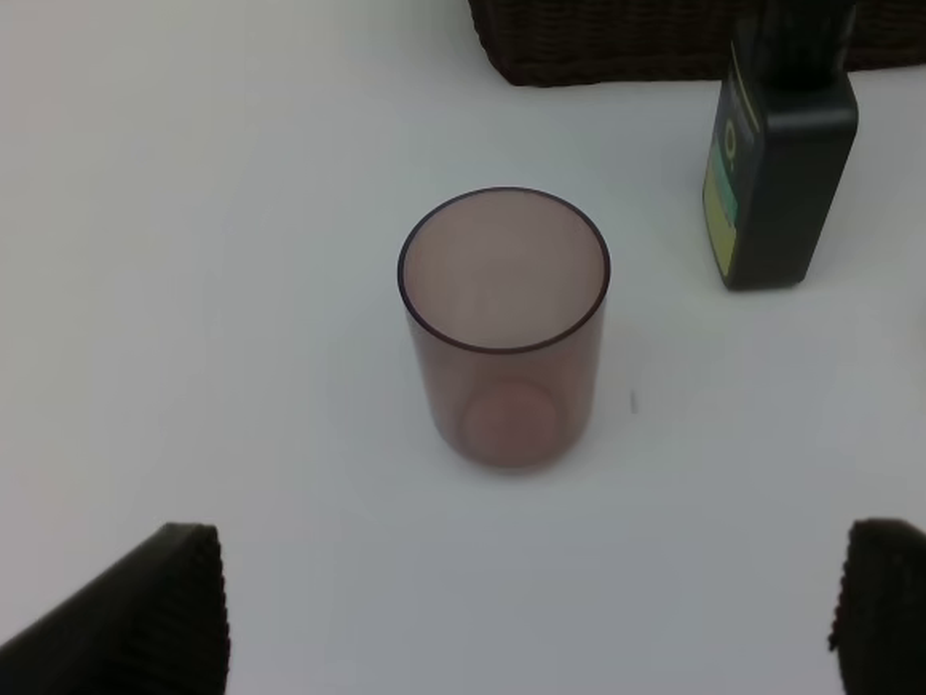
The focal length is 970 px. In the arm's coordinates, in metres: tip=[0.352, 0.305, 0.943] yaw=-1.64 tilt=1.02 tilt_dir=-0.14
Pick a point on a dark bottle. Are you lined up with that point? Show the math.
Dark bottle: pixel (787, 119)
Going straight down, the gripper lands: below the picture
Offset right in the picture ≈ 0.114 m
Offset up in the picture ≈ 0.215 m
Picture right, in the arm's axes = (cos(yaw), sin(yaw)) = (cos(-1.64), sin(-1.64)) = (-0.069, -0.998)
Picture up, in the arm's axes = (-sin(yaw), cos(yaw)) = (0.998, -0.069)
Move = offset right × picture right + offset up × picture up = 0.114 × (-0.069, -0.998) + 0.215 × (0.998, -0.069) = (0.207, -0.129) m
Goal = tip + move = (0.352, 0.305) + (0.207, -0.129) = (0.559, 0.176) m
Distance to move = √(0.207² + (-0.129)²) = 0.244 m
Lined up (within 0.02 m)? 0.244 ≥ 0.02, so no
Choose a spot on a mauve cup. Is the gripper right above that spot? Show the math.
Mauve cup: pixel (503, 267)
Going straight down, the gripper lands: below the picture
Offset right in the picture ≈ 0.015 m
Offset up in the picture ≈ 0.175 m
Picture right, in the arm's axes = (cos(yaw), sin(yaw)) = (cos(-1.64), sin(-1.64)) = (-0.069, -0.998)
Picture up, in the arm's axes = (-sin(yaw), cos(yaw)) = (0.998, -0.069)
Move = offset right × picture right + offset up × picture up = 0.015 × (-0.069, -0.998) + 0.175 × (0.998, -0.069) = (0.174, -0.027) m
Goal = tip + move = (0.352, 0.305) + (0.174, -0.027) = (0.526, 0.278) m
Distance to move = √(0.174² + (-0.027)²) = 0.176 m
Lined up (within 0.02 m)? 0.176 ≥ 0.02, so no
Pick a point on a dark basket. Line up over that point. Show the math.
Dark basket: pixel (573, 7)
Going straight down, the gripper lands: below the picture
Offset right in the picture ≈ 0.052 m
Offset up in the picture ≈ 0.348 m
Picture right, in the arm's axes = (cos(yaw), sin(yaw)) = (cos(-1.64), sin(-1.64)) = (-0.069, -0.998)
Picture up, in the arm's axes = (-sin(yaw), cos(yaw)) = (0.998, -0.069)
Move = offset right × picture right + offset up × picture up = 0.052 × (-0.069, -0.998) + 0.348 × (0.998, -0.069) = (0.344, -0.076) m
Goal = tip + move = (0.352, 0.305) + (0.344, -0.076) = (0.696, 0.229) m
Distance to move = √(0.344² + (-0.076)²) = 0.352 m
Lined up to begin with (within 0.02 m)? 0.352 ≥ 0.02, so no
